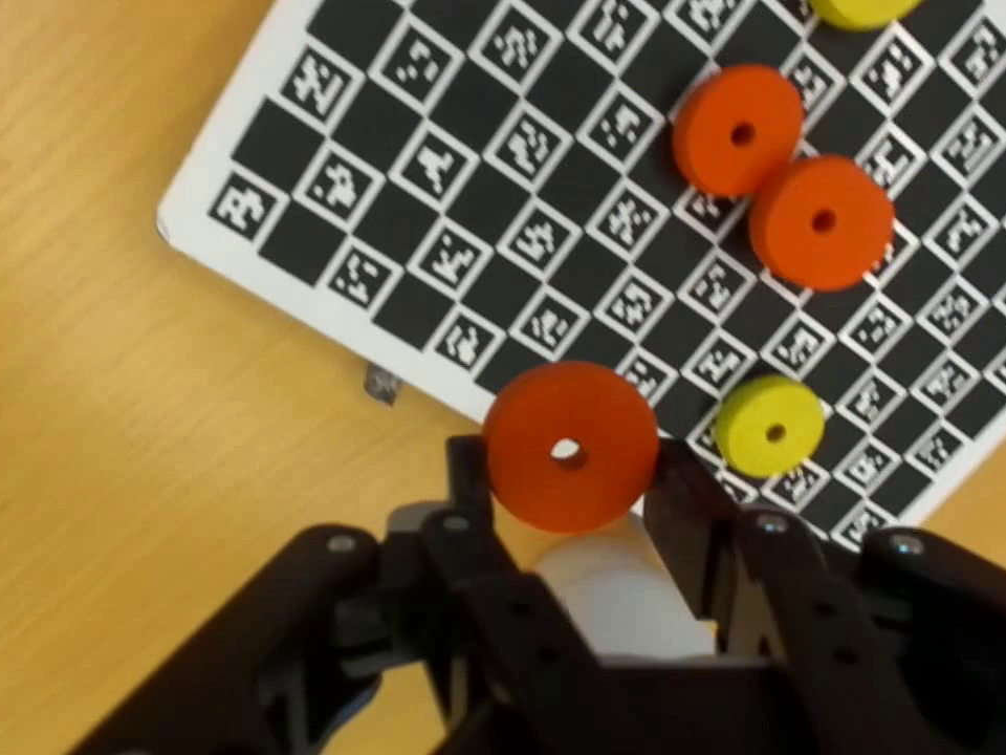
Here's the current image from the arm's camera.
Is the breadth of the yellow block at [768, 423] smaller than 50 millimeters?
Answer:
yes
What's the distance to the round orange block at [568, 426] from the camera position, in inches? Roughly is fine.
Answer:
6 inches
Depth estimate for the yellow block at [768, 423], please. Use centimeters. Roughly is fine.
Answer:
26 centimeters
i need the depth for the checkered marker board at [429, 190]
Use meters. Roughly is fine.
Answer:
0.23 meters
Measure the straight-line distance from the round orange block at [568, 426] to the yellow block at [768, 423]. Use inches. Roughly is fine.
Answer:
5 inches
